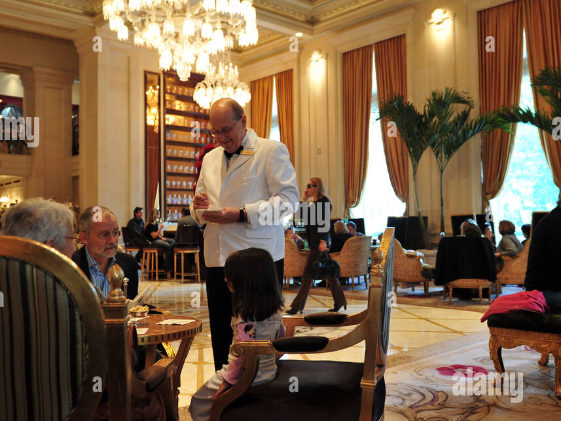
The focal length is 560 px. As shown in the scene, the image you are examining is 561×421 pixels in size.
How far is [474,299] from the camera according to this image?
275 inches

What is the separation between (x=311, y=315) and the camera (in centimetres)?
203

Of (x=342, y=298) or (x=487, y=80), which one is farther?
(x=487, y=80)

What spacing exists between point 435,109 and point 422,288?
112 inches

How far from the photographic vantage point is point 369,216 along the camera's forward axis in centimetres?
1150

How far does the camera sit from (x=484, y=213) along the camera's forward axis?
9.04m

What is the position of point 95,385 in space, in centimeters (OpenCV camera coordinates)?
(-37, 35, 111)

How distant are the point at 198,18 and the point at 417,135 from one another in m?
3.87

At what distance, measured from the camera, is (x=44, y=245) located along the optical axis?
107 centimetres

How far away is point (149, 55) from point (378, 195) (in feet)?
18.8

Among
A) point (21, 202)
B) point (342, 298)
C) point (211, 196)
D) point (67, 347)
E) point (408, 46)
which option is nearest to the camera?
point (67, 347)

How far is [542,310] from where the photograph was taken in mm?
3184

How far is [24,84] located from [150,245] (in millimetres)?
5588

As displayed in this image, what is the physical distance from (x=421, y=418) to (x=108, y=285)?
62.5 inches

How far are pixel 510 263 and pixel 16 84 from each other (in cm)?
1548

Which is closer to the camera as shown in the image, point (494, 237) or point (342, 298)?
point (342, 298)

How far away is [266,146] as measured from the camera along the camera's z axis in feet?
8.73

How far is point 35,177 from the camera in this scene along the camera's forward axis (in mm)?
12960

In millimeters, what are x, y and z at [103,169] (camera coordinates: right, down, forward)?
(-3583, -811, 11615)

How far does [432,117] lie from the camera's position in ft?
29.9

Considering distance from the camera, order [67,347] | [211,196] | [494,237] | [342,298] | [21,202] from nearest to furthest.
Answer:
[67,347]
[21,202]
[211,196]
[342,298]
[494,237]

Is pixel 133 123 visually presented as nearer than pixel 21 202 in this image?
No

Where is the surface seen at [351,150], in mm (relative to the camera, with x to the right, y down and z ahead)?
(1437, -1196, 11472)
